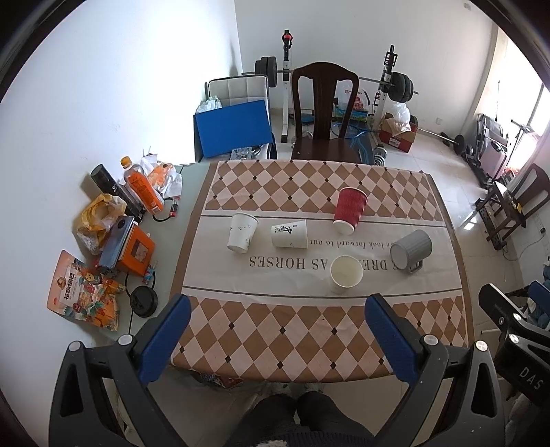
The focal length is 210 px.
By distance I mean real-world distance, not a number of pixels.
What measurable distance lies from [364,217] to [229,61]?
185.5 centimetres

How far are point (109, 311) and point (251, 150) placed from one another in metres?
1.116

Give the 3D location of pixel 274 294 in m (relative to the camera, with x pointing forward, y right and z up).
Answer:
(0.504, -0.005, -0.149)

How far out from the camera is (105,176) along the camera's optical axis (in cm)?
44.4

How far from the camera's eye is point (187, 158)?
107.2cm

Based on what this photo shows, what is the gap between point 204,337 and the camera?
44.9 cm

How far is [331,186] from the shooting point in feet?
2.207

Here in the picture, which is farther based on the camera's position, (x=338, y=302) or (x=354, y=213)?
(x=354, y=213)

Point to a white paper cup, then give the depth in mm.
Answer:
[345, 273], 453 mm

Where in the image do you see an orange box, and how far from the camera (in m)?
(136, 251), 0.492 m

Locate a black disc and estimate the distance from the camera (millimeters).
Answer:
(144, 301), 472 millimeters

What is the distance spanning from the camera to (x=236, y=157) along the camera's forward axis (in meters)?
1.172

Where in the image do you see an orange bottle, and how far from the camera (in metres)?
(139,184), 0.519 metres

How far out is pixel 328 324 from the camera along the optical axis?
45.9 centimetres

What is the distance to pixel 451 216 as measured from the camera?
4.758ft

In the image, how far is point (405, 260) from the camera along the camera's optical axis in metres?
0.467

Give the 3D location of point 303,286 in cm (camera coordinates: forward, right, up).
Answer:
(51.1, 6.8, -13.3)

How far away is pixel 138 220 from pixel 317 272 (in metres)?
0.610

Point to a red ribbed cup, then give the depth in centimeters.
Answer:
(349, 210), 54.1 centimeters

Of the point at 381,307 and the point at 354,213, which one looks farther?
the point at 354,213

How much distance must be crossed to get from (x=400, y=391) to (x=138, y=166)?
1.613 meters

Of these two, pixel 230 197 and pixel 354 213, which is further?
pixel 230 197

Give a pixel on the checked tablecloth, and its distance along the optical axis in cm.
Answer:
(275, 330), 45.7 cm
